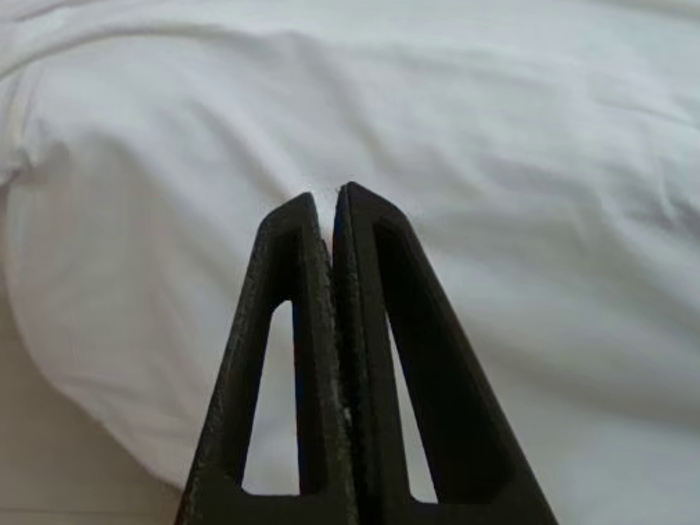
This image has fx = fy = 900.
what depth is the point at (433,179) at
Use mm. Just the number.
387
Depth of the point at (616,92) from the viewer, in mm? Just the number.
389
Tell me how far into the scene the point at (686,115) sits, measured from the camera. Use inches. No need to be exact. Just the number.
15
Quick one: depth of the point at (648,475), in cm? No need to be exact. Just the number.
51
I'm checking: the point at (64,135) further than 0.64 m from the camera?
no
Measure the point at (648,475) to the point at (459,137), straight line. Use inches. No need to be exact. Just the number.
9
